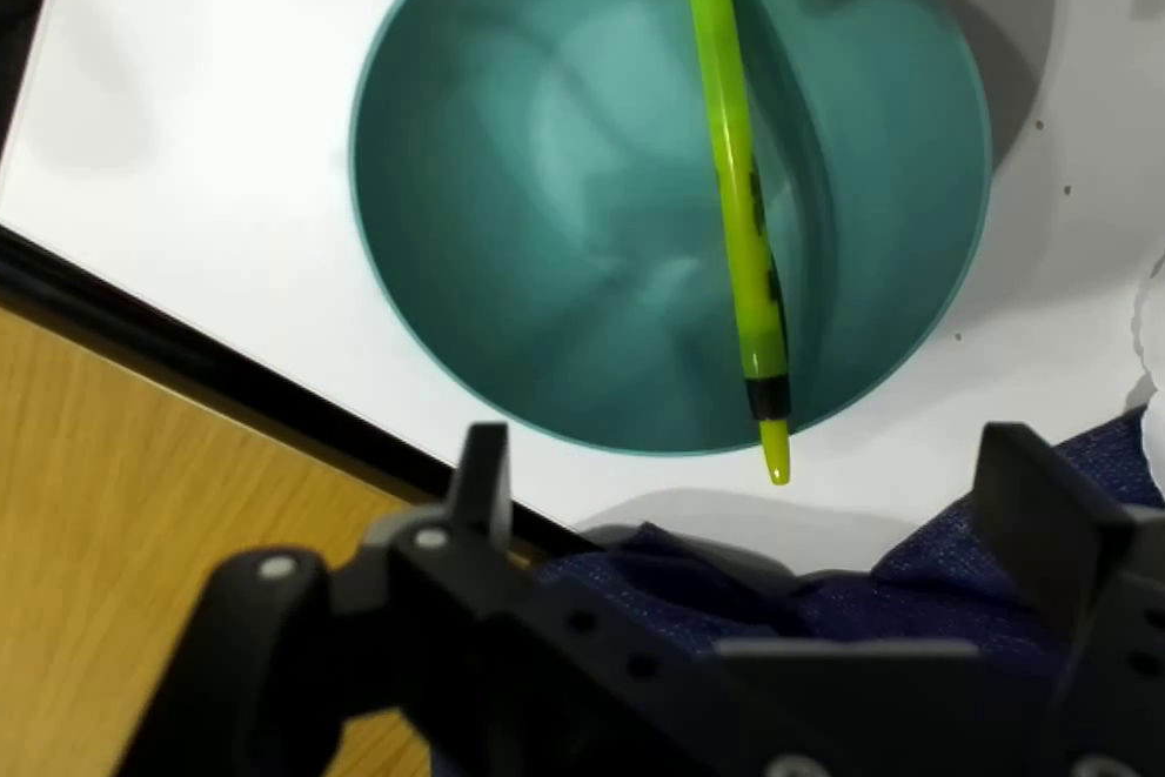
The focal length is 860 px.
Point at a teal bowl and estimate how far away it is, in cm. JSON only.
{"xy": [547, 283], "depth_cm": 30.2}
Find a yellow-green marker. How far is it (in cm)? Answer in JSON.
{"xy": [736, 165], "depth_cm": 24.7}
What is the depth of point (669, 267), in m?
0.312
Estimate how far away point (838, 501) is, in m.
0.374
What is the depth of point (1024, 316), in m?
0.315
